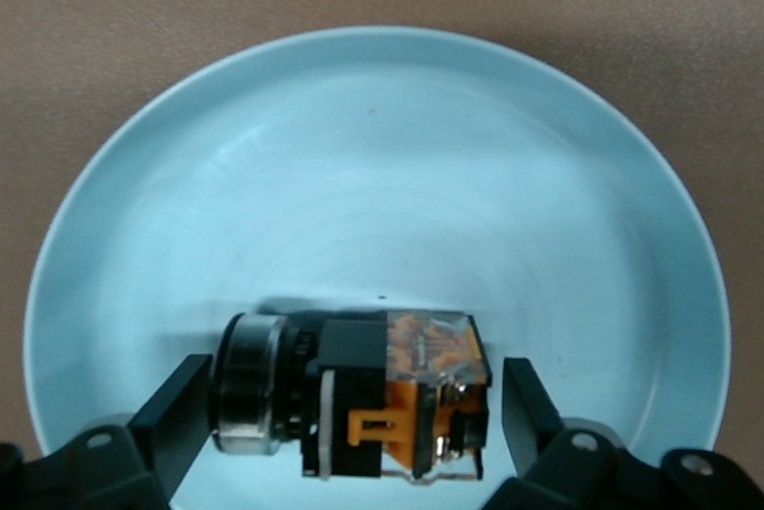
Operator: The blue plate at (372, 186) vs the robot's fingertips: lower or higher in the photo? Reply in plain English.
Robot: In the photo, the blue plate at (372, 186) appears higher than the robot's fingertips.
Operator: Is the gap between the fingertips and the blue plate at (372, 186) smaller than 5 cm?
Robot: no
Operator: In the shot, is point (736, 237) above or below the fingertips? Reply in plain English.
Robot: Point (736, 237) appears above the fingertips in the shot.
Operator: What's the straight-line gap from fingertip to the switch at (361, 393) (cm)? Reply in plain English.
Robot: Roughly 4.6 cm.
